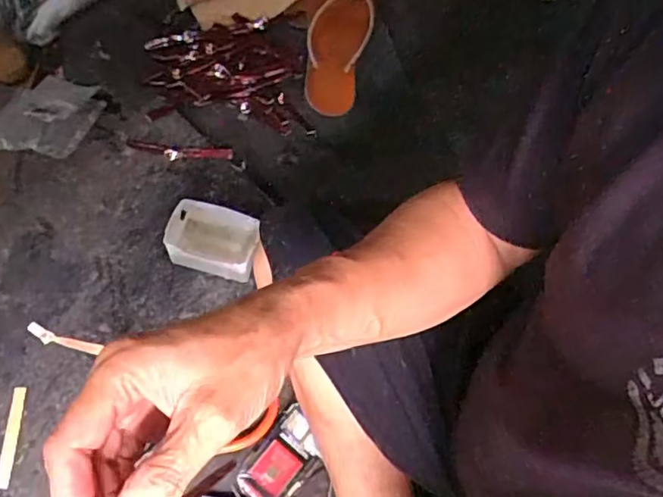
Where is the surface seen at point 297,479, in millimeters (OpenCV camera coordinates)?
(-36, 244, 620)

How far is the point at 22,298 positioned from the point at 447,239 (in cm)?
50.3

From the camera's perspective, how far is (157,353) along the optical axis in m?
0.263

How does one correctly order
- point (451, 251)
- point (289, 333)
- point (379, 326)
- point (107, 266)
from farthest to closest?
point (107, 266)
point (451, 251)
point (379, 326)
point (289, 333)

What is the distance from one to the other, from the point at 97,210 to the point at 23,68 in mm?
318

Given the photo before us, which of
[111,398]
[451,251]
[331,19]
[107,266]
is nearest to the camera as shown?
[111,398]

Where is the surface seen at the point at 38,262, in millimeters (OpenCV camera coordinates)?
(-344, 16, 676)

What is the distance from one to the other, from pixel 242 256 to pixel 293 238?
4.70 inches

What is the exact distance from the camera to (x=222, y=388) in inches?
10.40

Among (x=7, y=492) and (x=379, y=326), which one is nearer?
(x=379, y=326)

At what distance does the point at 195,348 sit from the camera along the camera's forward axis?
0.876 feet

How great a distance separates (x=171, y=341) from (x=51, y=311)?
461mm

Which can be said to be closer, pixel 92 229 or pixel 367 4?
pixel 92 229

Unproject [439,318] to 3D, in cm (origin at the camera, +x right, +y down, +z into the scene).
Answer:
(7.8, 5.1, 42.8)

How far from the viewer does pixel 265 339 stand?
0.283 meters

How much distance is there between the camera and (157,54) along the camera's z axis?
0.863 metres

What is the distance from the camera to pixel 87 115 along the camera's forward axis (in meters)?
0.810

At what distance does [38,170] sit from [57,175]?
30 millimetres

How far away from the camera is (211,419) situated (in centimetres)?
25.6

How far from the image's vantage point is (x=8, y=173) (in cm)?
74.2

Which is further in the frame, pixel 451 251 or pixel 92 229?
pixel 92 229

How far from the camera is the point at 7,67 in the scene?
2.792 feet

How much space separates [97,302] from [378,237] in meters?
0.411
